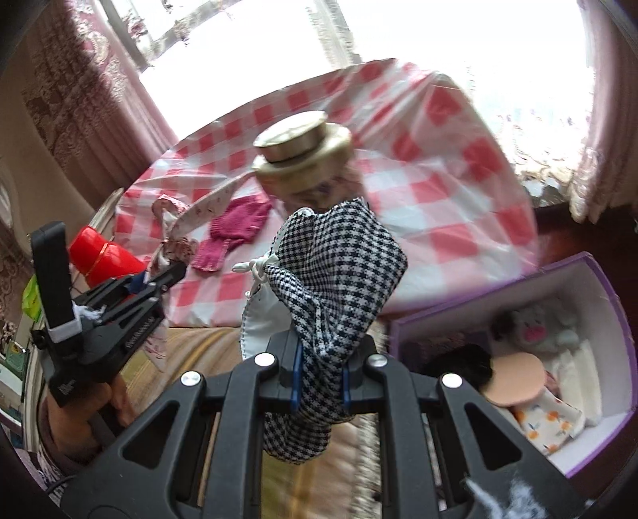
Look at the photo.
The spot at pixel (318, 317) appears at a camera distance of 95 mm.
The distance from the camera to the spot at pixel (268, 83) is 639 mm.
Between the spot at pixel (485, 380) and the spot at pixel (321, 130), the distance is 347 mm.
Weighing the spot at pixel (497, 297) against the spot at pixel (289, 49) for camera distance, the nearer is the spot at pixel (497, 297).
